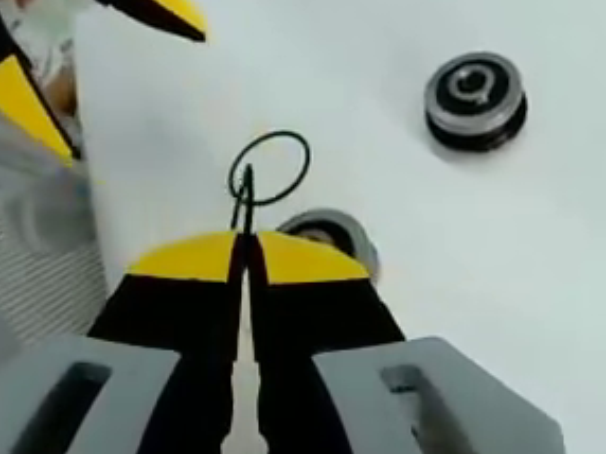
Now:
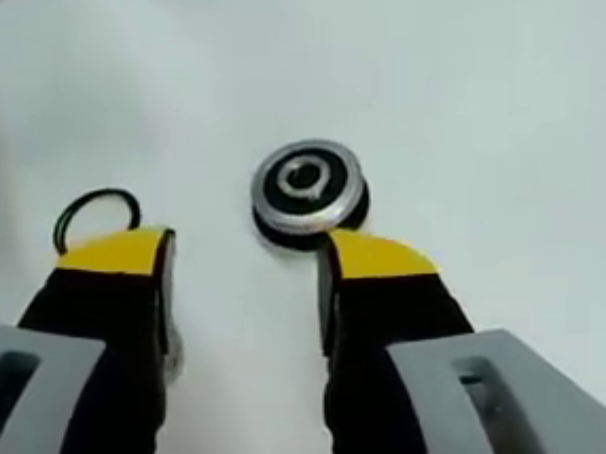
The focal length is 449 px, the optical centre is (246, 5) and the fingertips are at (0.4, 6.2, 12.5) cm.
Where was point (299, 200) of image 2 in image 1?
[470, 103]
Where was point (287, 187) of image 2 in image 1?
[457, 93]
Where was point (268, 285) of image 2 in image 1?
[446, 188]
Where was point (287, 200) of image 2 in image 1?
[459, 104]
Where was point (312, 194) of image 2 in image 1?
[480, 97]
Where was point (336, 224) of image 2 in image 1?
[501, 126]
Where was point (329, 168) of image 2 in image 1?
[493, 74]
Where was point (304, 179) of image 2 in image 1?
[472, 84]
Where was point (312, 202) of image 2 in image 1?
[480, 105]
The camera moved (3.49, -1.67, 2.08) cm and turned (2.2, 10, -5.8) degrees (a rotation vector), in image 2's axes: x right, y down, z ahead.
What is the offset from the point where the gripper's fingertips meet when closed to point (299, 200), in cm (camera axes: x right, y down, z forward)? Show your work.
Same point in image 1: (470, 103)
Lens distortion: too large to triangulate
Estimated depth ≈ 14.4 cm
Right of the camera ≈ 1.8 cm
Down from the camera ≈ 6.7 cm
From the fingertips = (right, down, depth) - fingertips = (1.8, 6.7, 14.4) - (0.4, 6.2, 12.5) = (1.4, 0.5, 1.9) cm
Between the fingers? no
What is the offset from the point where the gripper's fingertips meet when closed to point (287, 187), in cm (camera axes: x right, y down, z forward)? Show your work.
Same point in image 1: (457, 93)
Lens distortion: too large to triangulate
Estimated depth ≈ 14.8 cm
Right of the camera ≈ 1.4 cm
Down from the camera ≈ 6.4 cm
From the fingertips = (right, down, depth) - fingertips = (1.4, 6.4, 14.8) - (0.4, 6.2, 12.5) = (1.0, 0.2, 2.3) cm
Between the fingers? no
